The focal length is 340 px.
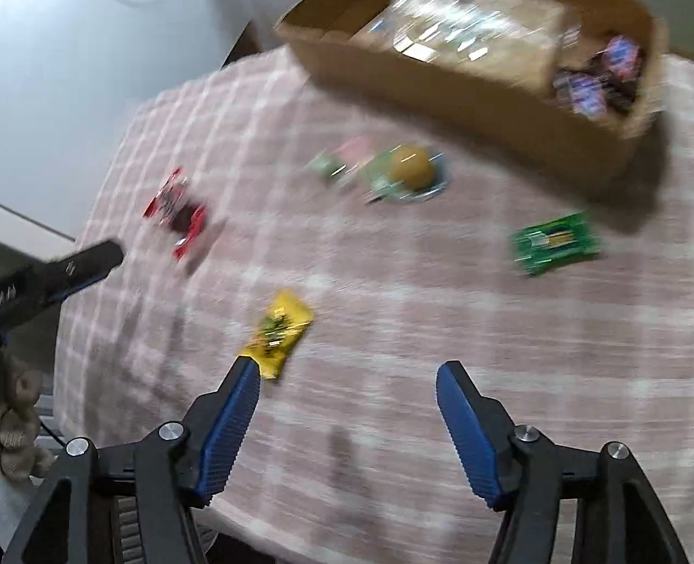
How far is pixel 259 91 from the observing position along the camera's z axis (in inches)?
10.82

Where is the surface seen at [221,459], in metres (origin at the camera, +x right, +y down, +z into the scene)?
(-0.032, 0.045, 0.074)

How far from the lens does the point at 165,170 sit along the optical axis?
293mm

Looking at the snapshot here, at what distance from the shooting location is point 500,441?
0.233ft

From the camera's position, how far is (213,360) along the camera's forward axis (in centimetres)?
20.8

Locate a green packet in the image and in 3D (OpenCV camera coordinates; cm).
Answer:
[554,243], at (10.8, -1.9, 15.3)

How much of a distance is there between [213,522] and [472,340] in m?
0.202

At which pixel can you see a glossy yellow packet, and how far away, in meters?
(280, 331), 0.190 meters

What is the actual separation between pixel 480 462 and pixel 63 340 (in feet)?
1.399

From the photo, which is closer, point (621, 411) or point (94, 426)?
point (621, 411)

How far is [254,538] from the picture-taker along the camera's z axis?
0.162 m

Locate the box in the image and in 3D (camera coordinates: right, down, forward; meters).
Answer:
(459,89), at (0.059, -0.101, 0.151)

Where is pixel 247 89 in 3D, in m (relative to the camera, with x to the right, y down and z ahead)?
(-0.096, -0.187, 0.283)

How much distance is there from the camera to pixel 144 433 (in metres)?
0.212

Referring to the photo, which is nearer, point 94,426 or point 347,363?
point 347,363

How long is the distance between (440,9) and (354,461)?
0.877 ft

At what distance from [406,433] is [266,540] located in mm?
113

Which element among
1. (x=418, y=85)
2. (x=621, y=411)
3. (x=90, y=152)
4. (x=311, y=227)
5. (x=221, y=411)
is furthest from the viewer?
(x=90, y=152)

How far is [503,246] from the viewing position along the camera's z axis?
168mm

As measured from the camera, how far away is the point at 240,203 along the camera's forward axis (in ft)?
0.787
